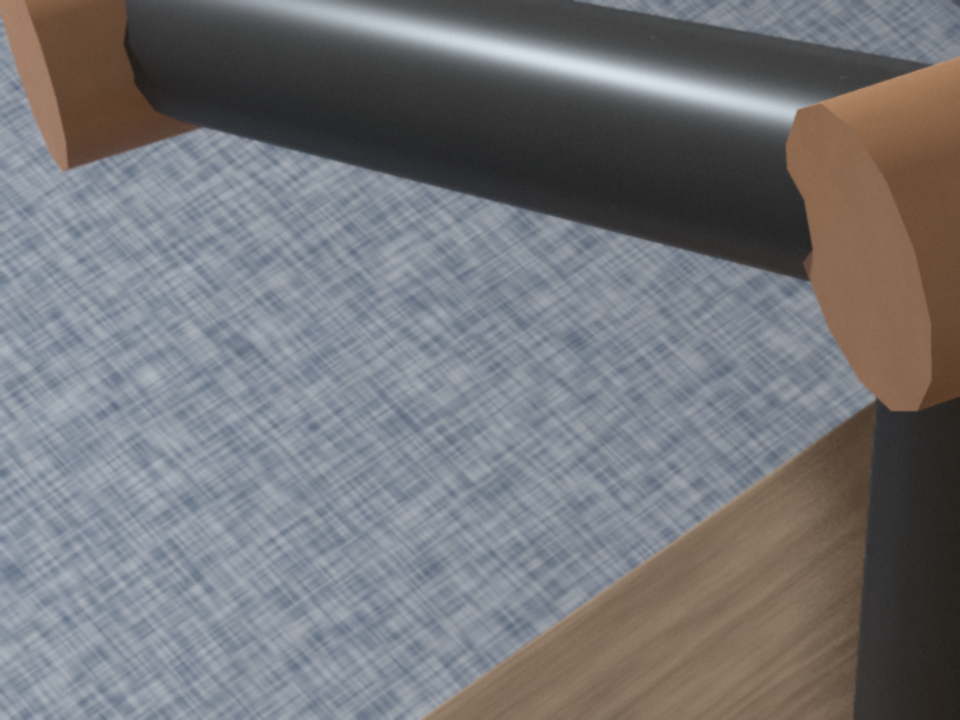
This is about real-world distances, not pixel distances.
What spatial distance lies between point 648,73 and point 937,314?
5.49 inches

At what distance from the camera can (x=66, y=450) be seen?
7.490 ft

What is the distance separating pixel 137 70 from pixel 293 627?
1.16m

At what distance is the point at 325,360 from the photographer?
2.33m

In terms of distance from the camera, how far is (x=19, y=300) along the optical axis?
2.36 meters

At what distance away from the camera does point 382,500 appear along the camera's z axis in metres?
2.25

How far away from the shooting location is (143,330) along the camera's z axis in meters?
2.35

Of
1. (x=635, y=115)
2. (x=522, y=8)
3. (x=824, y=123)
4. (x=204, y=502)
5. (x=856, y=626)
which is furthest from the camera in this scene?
(x=204, y=502)

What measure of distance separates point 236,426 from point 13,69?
1.252ft

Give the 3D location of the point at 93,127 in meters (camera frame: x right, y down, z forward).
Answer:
(-0.124, -0.075, 1.069)

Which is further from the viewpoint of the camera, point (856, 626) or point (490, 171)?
point (856, 626)

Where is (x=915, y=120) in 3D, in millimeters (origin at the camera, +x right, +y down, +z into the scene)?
(102, -56, 782)

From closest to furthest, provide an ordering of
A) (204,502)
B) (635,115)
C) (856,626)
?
(635,115), (856,626), (204,502)

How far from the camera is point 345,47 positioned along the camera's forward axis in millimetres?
972

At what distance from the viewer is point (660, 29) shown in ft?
2.93

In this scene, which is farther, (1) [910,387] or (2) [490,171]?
(2) [490,171]

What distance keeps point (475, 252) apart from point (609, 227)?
1.47 m

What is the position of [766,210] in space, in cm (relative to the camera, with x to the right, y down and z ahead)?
(7.2, -3.8, 84.2)

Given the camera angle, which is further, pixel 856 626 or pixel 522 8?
pixel 856 626

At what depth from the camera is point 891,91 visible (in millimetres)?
794

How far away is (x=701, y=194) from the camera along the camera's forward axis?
86.0cm

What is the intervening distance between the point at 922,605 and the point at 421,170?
19.4 centimetres
